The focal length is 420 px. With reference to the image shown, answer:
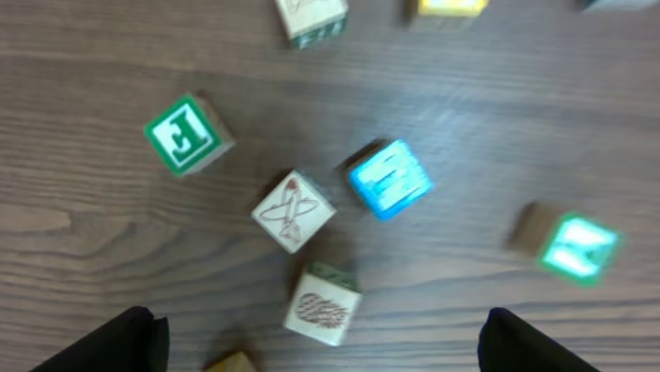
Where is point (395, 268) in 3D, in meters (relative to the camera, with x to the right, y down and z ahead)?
(0.036, 0.047, 0.241)

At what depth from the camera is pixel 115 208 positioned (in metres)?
0.24

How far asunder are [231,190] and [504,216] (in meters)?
0.15

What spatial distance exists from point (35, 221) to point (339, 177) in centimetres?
18.1

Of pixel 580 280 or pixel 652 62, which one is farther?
pixel 652 62

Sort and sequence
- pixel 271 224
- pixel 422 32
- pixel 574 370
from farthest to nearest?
pixel 422 32 > pixel 271 224 > pixel 574 370

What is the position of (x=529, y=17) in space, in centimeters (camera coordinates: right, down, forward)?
(10.7, -9.0, 22.9)

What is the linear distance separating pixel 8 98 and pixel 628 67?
34.7 cm

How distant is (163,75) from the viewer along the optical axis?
0.23 meters

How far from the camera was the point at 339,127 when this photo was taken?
23.3cm

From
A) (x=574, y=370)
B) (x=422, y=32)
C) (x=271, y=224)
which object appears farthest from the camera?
(x=422, y=32)

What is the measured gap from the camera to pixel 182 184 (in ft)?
0.77

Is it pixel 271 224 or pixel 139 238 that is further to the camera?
pixel 139 238

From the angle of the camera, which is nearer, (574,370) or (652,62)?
(574,370)

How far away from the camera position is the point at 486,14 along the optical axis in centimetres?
22.8

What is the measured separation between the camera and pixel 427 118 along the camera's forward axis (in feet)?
0.77

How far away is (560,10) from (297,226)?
0.594ft

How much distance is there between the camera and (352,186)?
23.6 centimetres

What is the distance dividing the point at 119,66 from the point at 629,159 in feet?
0.94

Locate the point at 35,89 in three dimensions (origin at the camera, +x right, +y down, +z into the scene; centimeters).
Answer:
(-17.0, -5.5, 23.0)

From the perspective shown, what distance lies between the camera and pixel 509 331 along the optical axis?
8.3 centimetres

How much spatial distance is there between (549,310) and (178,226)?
0.22 m

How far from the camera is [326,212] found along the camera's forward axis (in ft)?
0.68
